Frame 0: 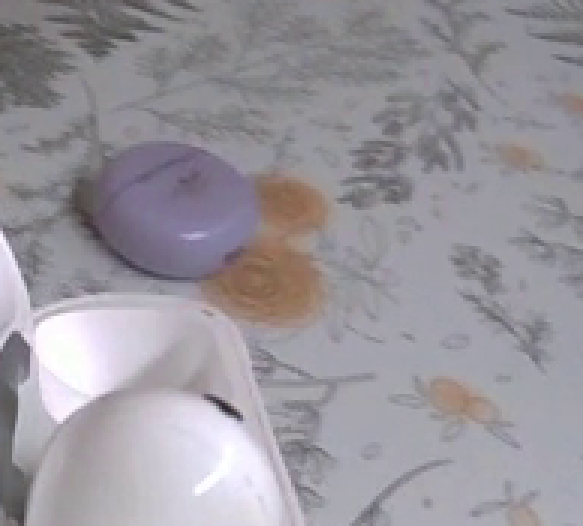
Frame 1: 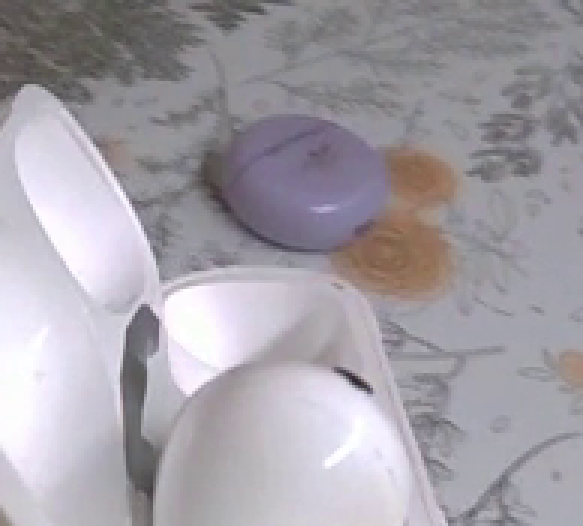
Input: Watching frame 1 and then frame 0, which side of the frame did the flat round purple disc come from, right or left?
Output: right
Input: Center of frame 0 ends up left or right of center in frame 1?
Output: right
